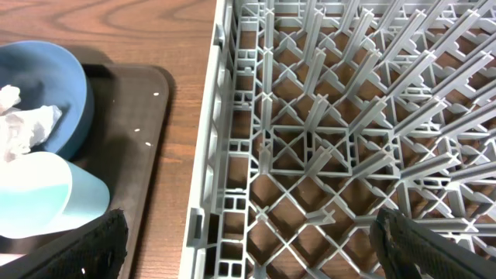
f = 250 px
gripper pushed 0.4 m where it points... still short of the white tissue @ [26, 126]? no
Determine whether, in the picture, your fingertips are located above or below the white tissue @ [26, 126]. below
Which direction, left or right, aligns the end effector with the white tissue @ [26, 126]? left
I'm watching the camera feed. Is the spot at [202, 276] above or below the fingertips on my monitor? below
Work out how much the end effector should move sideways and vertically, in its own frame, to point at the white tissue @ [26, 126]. 0.260 m to the left, 0.039 m down
